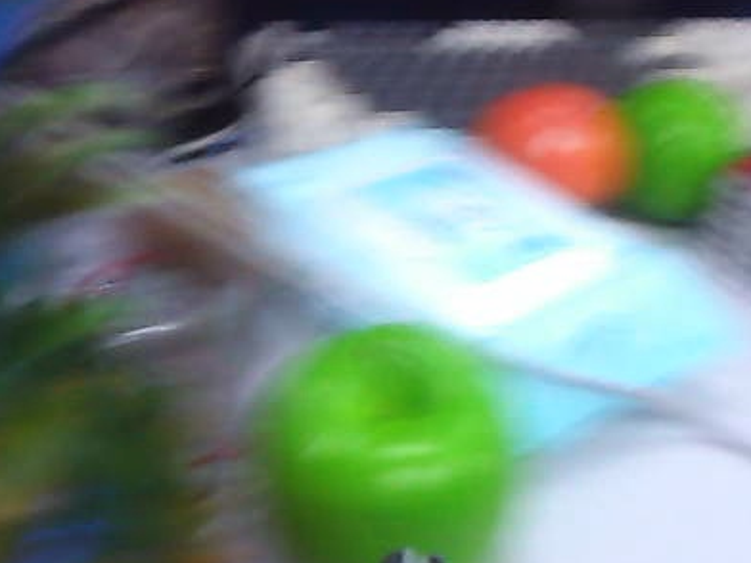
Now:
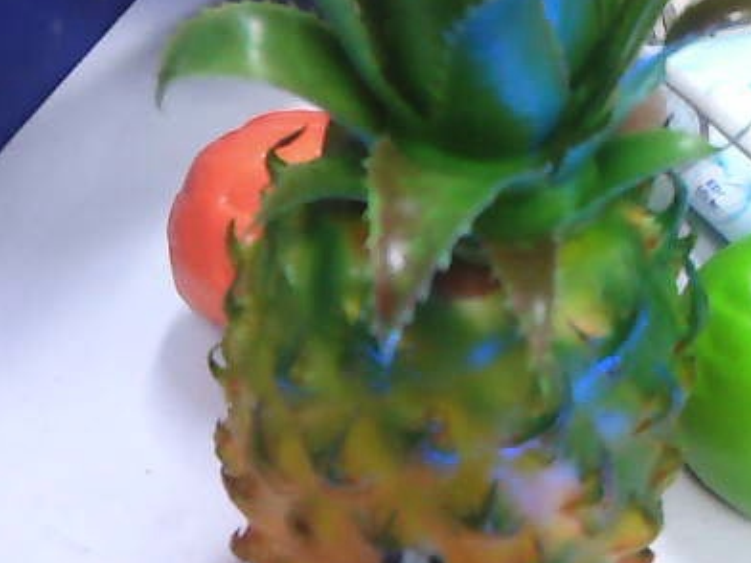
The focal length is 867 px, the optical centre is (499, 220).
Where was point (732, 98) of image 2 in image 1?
[328, 208]
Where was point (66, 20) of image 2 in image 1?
out of view
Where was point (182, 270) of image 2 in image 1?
out of view
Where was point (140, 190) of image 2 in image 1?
out of view
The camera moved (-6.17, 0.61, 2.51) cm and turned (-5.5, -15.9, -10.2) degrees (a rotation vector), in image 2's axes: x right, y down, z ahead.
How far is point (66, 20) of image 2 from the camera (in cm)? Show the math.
Same point in image 1: out of view, so can't triangulate
Depth: about 40.3 cm
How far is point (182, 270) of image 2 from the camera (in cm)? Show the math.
Same point in image 1: out of view, so can't triangulate
Depth: about 25.2 cm
